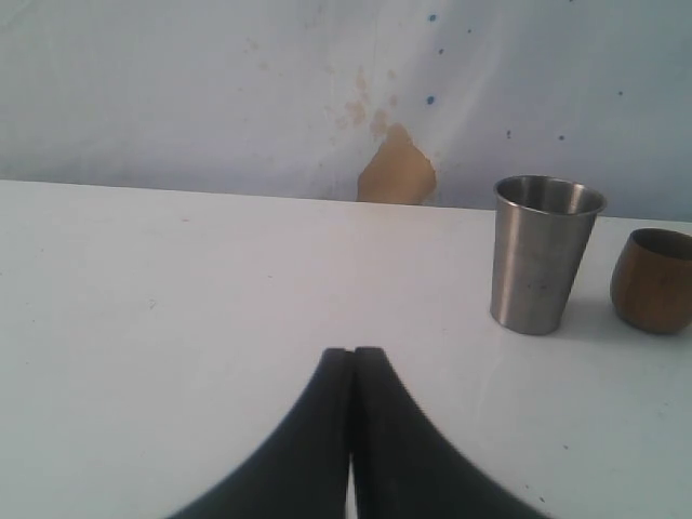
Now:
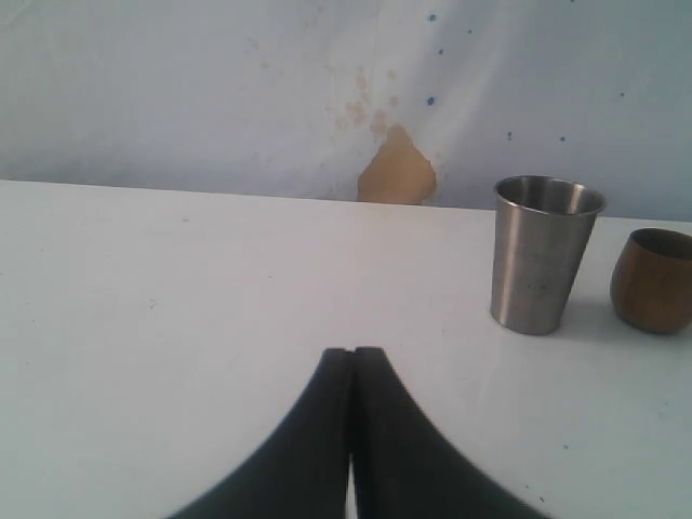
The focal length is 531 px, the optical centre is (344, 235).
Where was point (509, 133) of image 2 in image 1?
[509, 133]
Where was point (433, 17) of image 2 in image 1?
[433, 17]
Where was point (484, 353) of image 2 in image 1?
[484, 353]
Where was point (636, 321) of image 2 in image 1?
[636, 321]
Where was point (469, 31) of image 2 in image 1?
[469, 31]
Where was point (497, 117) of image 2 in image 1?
[497, 116]
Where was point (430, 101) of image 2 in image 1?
[430, 100]
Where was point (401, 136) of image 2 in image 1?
[401, 136]
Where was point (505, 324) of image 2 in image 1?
[505, 325]
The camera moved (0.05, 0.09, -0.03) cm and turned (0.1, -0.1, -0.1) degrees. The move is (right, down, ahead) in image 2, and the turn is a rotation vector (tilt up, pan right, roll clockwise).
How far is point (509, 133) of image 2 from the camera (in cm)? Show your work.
Same point in image 1: (509, 133)
Lens distortion: small
With the camera's turn undone = (509, 133) rotated by (-0.1, 0.1, 0.1) degrees = (510, 134)
Disparity in x = 510 - 509 = 1 px, too small to triangulate
Depth: about 75.2 cm
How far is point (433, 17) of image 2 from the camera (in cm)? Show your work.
Same point in image 1: (433, 17)
Lens distortion: small
With the camera's turn undone = (433, 17) rotated by (-0.1, 0.1, 0.1) degrees = (434, 18)
Disparity in x = 434 - 433 = 1 px, too small to triangulate
Depth: about 69.3 cm
